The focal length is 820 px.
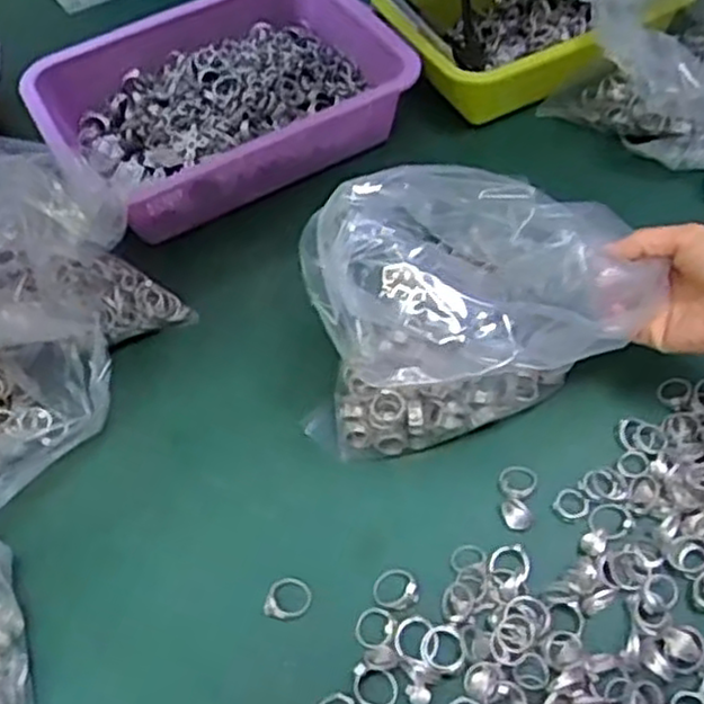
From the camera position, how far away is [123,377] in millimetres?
608

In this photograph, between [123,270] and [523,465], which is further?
[123,270]

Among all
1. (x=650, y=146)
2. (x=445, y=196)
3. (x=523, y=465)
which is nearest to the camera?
(x=445, y=196)

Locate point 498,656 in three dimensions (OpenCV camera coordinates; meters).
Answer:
(0.083, 0.173, 0.459)

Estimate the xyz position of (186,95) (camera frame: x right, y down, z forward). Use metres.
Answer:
(-0.149, -0.231, 0.750)

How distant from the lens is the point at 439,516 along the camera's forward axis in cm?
52.3

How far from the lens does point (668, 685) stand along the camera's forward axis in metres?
0.440

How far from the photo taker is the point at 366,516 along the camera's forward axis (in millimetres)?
529

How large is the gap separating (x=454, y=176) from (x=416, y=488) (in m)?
0.203

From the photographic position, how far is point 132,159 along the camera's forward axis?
0.709m

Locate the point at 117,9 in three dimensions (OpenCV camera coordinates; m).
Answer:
(-0.271, -0.397, 0.972)

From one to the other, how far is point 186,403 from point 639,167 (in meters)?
0.428

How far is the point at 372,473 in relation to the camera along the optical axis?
55.0cm

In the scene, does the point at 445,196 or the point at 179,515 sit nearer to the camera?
the point at 445,196

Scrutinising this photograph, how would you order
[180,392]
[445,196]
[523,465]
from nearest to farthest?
[445,196], [523,465], [180,392]

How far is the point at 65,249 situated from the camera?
55.3 cm

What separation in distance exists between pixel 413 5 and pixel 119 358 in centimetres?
43.0

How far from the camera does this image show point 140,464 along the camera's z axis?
56.5cm

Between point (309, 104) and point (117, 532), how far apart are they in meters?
0.399

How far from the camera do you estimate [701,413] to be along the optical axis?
539 mm

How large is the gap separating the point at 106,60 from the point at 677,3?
0.507 meters

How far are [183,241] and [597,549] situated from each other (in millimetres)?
412
